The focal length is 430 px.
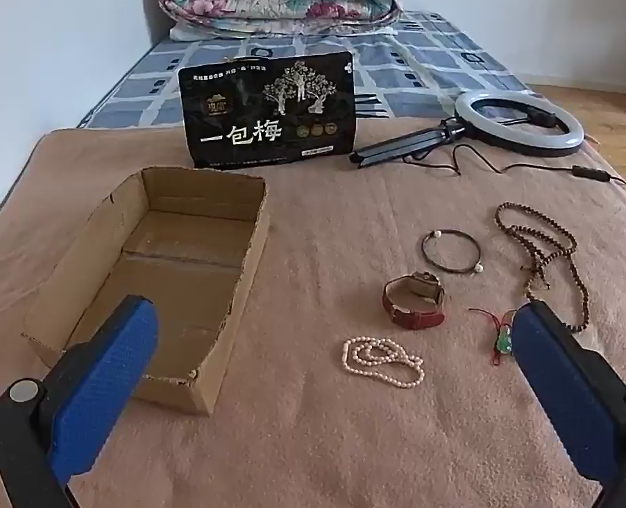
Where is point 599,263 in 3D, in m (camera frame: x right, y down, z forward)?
(0.342, 0.026, 0.432)

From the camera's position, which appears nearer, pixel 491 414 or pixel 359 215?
pixel 491 414

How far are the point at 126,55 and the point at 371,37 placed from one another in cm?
70.9

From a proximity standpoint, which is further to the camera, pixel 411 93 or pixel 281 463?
pixel 411 93

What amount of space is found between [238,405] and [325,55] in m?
0.430

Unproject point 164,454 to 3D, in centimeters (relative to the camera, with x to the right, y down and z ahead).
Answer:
(-11.6, 16.2, 29.6)

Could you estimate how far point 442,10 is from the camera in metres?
1.510

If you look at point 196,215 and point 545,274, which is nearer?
point 545,274

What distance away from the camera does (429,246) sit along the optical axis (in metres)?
0.469

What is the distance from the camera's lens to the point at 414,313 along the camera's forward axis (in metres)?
0.378

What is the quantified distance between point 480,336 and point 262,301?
20.9cm

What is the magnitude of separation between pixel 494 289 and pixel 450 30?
46.97 inches

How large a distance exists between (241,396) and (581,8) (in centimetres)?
211.5

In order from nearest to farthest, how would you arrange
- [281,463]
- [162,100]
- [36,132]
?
1. [281,463]
2. [36,132]
3. [162,100]

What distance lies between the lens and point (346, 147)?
1.962 ft

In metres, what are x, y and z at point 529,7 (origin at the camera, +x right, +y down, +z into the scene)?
(0.970, -1.059, 1.482)

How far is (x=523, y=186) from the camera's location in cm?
55.4

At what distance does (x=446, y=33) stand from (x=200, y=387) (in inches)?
53.40

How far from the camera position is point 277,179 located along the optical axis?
56.5 cm

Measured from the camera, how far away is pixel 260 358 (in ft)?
1.199

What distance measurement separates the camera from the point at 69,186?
54.0 centimetres

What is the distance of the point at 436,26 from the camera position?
4.256ft

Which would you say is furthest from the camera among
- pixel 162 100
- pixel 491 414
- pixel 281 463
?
pixel 162 100
